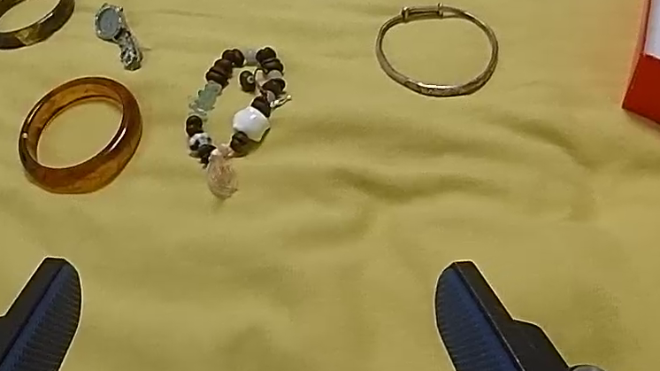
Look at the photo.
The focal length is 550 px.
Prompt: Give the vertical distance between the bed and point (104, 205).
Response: 0.0 centimeters

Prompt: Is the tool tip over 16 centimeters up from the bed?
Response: no

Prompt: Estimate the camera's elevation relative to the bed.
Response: 20.2 centimeters

